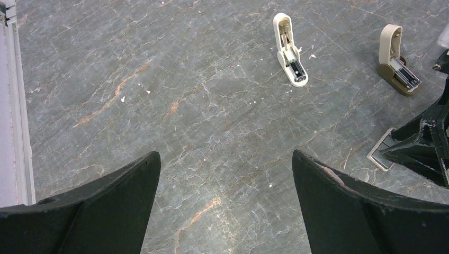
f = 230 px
the stapler seen at column 287, row 50 L-R distance from jaws	right 3.8 inches
